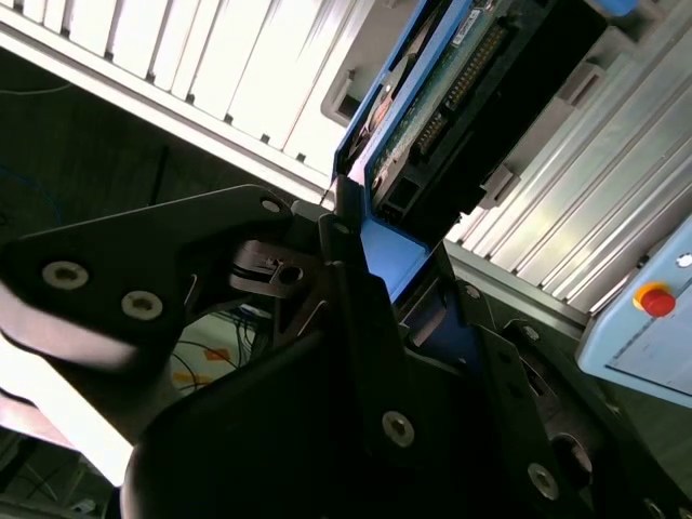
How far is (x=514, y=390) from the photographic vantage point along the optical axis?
0.087 m

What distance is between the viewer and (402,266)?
13.5 centimetres

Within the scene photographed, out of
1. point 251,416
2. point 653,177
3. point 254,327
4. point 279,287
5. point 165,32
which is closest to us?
point 251,416

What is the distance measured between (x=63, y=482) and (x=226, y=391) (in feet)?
8.351

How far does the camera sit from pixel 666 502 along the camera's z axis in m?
0.082

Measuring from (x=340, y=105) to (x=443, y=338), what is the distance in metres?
0.299

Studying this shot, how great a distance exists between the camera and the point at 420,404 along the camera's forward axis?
0.072m

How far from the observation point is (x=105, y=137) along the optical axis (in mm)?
1260

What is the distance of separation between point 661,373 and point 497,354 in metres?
0.570

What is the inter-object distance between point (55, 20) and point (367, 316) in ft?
1.477

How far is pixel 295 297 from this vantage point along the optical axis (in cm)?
11.2

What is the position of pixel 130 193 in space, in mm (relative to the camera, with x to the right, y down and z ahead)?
(-681, -204, 1351)

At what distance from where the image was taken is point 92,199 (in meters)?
1.370

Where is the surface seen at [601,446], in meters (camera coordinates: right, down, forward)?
(0.057, 0.042, 0.094)

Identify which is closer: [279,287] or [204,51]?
[279,287]

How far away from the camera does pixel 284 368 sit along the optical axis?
0.243 feet

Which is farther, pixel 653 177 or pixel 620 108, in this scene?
pixel 653 177

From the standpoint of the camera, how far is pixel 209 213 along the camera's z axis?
0.097 metres

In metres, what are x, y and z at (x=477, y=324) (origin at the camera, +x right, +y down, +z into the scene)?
(0.033, 0.017, 0.108)

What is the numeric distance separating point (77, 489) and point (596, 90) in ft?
8.131

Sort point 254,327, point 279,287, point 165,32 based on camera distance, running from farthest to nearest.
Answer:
point 254,327, point 165,32, point 279,287

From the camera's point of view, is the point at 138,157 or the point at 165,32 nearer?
the point at 165,32

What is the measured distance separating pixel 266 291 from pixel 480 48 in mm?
84
